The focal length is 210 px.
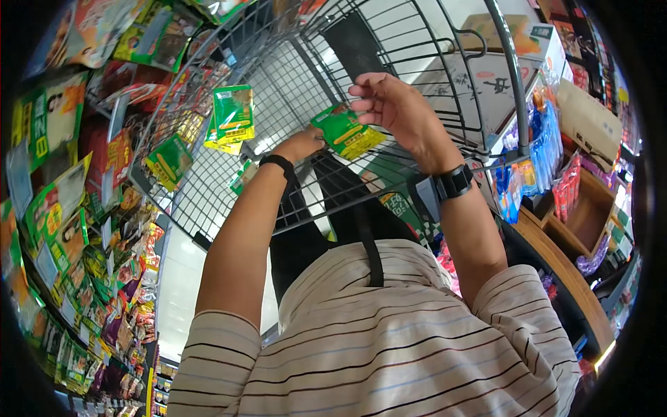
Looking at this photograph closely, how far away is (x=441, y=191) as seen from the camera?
0.257 m

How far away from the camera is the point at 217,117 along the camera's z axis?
546 mm

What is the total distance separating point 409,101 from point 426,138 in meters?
0.052

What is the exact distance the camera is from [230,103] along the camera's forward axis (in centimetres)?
54.5

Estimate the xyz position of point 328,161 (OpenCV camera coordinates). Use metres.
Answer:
(0.021, -0.131, 0.618)

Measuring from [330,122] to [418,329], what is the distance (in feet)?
2.008

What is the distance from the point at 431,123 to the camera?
23.1 centimetres

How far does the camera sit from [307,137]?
0.456 metres

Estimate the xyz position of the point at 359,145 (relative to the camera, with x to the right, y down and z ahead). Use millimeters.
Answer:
(108, -175, 589)

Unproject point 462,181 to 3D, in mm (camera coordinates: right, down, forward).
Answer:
(185, -34, 235)

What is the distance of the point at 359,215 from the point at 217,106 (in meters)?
0.503

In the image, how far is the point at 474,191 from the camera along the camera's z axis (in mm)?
239

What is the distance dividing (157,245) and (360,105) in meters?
1.450

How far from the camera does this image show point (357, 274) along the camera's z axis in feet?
1.050

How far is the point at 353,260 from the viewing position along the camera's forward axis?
1.132 feet

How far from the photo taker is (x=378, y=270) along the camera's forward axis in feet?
1.044

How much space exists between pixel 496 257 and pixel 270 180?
1.215 ft
